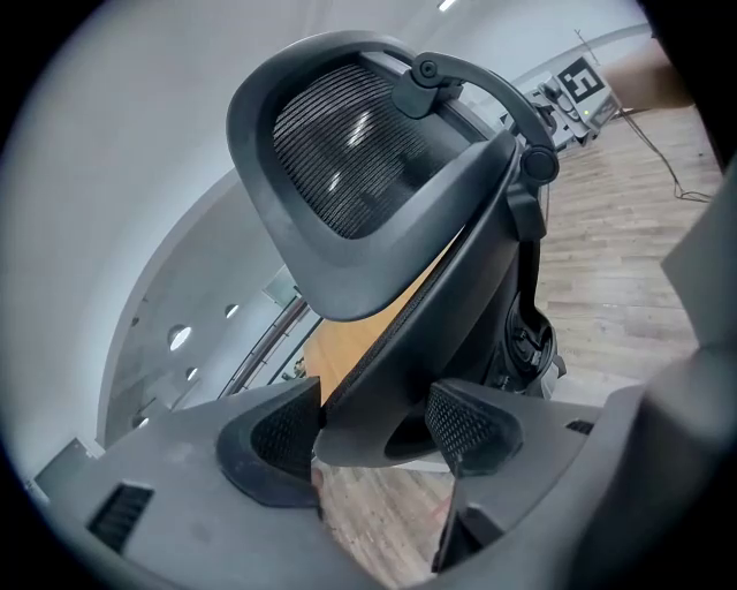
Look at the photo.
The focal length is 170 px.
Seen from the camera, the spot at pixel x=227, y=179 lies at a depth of 1.033 m.
